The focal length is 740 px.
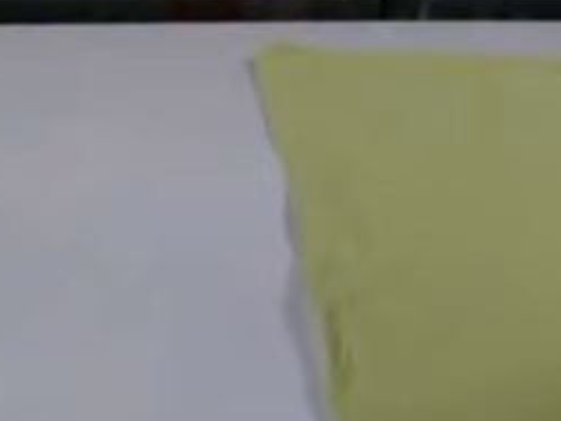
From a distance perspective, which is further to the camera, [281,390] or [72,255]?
[72,255]

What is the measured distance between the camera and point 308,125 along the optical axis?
0.449 m

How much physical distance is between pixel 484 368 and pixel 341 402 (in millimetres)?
57

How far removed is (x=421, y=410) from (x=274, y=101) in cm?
27.1

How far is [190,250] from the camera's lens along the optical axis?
33.4 centimetres

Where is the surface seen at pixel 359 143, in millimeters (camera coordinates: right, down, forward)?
(46, -38, 430)

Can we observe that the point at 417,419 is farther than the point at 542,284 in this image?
No

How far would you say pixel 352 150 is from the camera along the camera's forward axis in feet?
1.384

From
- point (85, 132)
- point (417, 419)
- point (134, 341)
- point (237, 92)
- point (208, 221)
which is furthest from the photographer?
point (237, 92)

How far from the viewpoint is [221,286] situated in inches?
12.25

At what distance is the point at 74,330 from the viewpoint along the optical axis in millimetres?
283

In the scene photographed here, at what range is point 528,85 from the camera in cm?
51.3

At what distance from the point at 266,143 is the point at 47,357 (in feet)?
0.664

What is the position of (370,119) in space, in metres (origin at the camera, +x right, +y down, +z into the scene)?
(0.055, -0.055, 0.457)

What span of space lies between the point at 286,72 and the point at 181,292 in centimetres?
25.3

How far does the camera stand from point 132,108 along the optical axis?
467mm

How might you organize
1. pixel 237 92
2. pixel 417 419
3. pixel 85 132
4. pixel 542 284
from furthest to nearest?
pixel 237 92 → pixel 85 132 → pixel 542 284 → pixel 417 419

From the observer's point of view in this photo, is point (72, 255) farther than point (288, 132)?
No

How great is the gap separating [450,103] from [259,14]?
2.815 feet

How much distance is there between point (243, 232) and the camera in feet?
1.143

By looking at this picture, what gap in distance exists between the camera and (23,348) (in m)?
0.273

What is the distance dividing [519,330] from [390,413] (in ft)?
0.242

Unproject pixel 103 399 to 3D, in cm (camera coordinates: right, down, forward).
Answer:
(-6.2, 6.6, 25.2)
